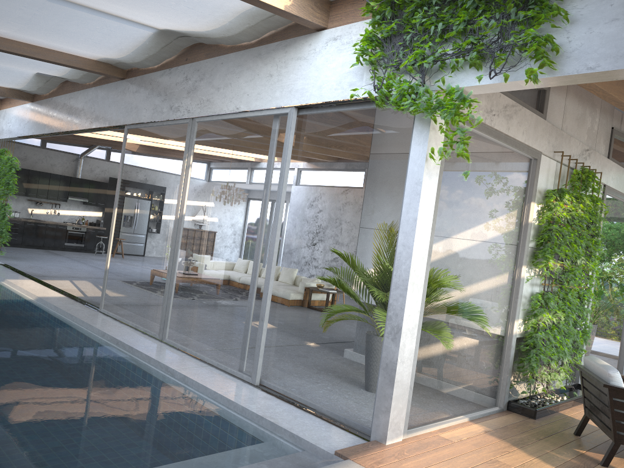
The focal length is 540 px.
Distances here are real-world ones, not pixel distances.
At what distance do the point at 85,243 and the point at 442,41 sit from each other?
1536 cm

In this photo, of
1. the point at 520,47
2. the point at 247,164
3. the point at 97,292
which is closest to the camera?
the point at 520,47

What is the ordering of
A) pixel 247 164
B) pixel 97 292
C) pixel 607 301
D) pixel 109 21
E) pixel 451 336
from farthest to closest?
pixel 97 292, pixel 607 301, pixel 109 21, pixel 247 164, pixel 451 336

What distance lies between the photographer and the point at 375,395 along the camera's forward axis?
432cm

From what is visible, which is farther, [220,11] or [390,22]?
[220,11]

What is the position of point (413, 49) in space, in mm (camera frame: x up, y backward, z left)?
(1421, -4164, -782)

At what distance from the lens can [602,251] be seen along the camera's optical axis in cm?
653

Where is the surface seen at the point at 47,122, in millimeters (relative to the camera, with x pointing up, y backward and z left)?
(2110, -10251, 5023)

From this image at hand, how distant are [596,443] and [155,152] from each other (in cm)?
596

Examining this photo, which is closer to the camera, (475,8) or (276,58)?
(475,8)

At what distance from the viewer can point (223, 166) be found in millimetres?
5984

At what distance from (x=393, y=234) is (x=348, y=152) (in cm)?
91

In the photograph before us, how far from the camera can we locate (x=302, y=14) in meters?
4.80

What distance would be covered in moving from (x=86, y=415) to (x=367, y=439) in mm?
2149

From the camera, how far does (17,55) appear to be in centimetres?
714

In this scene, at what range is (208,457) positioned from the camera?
3.65 m

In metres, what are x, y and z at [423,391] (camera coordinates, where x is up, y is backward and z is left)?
(-1.30, -4.48, -0.93)

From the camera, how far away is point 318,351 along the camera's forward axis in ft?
15.8

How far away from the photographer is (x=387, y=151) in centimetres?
447

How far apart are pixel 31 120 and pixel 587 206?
1024 centimetres

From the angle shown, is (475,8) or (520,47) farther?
(475,8)

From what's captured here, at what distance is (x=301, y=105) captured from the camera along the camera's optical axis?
5.13 m

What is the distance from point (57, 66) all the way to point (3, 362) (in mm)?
5027
